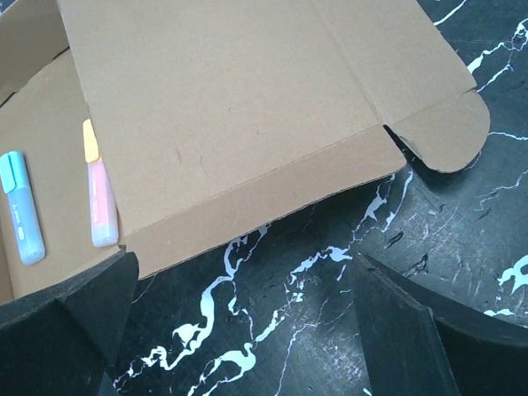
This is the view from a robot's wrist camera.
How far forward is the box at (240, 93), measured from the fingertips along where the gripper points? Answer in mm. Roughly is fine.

Roughly 151 mm ahead of the tips.

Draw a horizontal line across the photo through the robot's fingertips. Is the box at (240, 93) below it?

No.

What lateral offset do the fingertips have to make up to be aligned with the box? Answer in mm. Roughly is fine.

4 mm to the left, more or less.

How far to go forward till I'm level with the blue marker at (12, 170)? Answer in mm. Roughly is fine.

The blue marker is 194 mm ahead.

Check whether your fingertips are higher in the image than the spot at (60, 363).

Yes.

